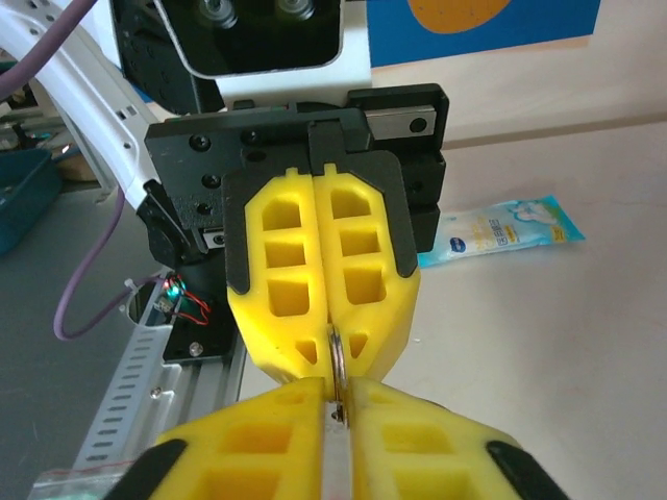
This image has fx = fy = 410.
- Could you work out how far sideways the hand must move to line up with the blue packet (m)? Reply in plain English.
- Centering the tool tip on the blue packet calls for a sideways translation of 0.182m right.
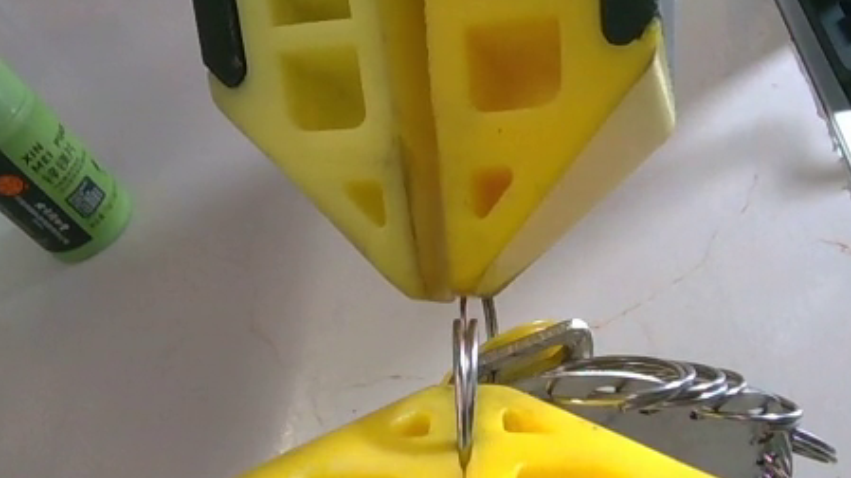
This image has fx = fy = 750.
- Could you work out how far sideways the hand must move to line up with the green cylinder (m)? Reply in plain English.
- Centering the tool tip on the green cylinder calls for a sideways translation of 0.207m left.
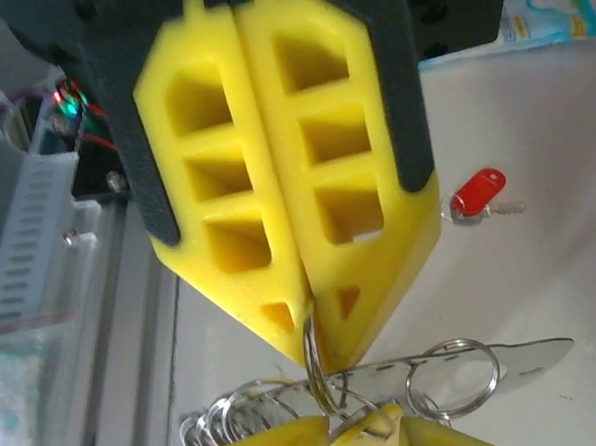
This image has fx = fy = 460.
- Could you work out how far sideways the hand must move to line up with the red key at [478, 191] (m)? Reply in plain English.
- Centering the tool tip on the red key at [478, 191] calls for a sideways translation of 0.081m right.
